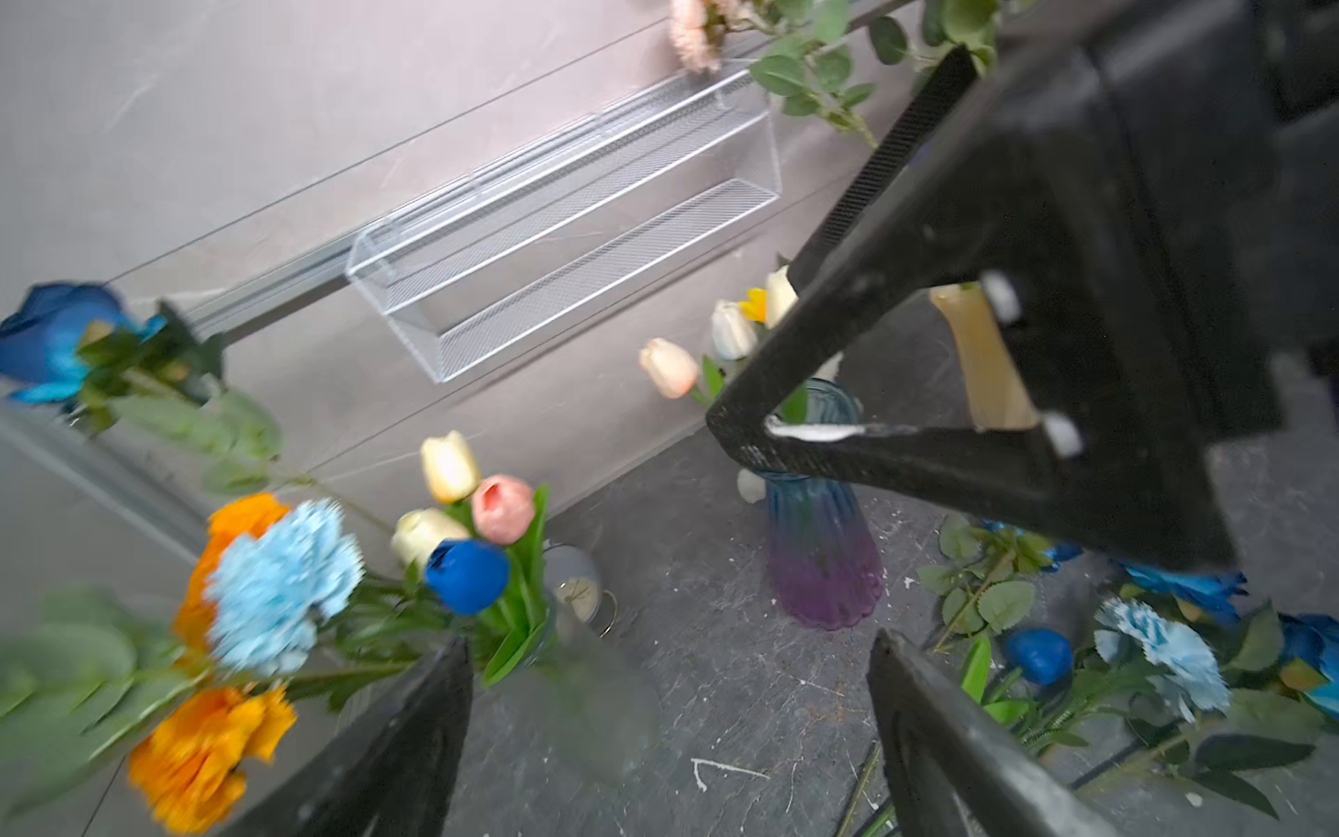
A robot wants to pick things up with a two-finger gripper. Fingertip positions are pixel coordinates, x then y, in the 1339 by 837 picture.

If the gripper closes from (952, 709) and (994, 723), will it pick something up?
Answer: No

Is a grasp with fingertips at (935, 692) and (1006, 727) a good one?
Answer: No

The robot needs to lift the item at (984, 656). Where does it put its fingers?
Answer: [[951, 662], [1003, 687]]

